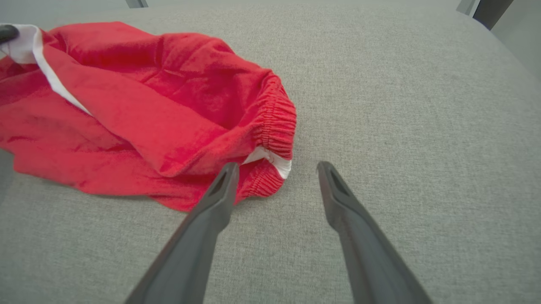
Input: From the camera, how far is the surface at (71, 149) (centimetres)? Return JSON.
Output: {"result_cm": 16.4}
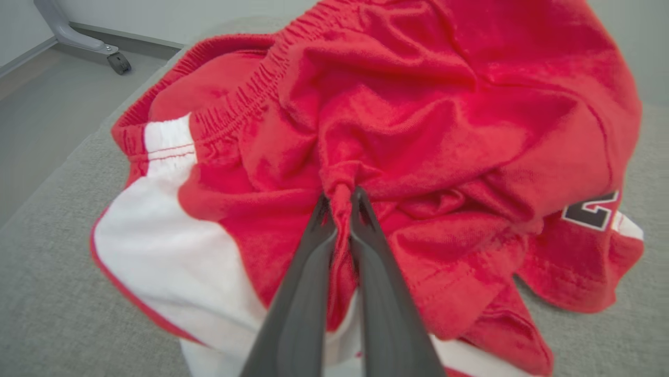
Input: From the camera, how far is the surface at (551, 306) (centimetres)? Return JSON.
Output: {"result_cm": 11.5}
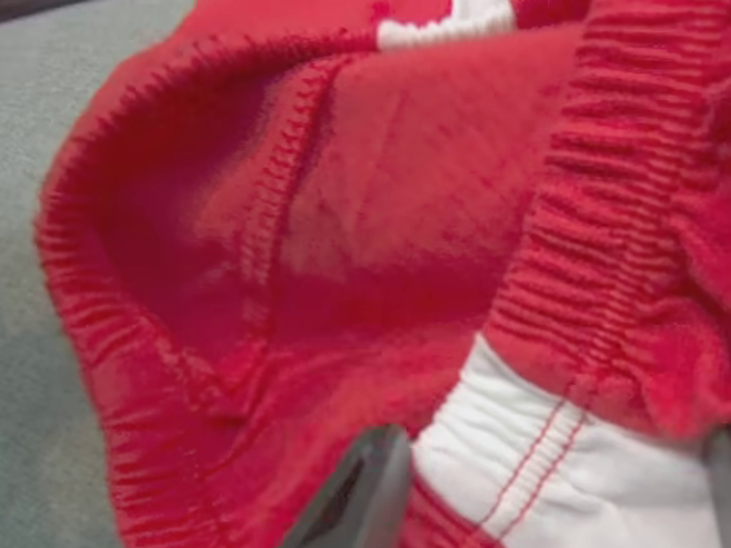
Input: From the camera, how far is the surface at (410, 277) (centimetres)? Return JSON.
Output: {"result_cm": 12.1}
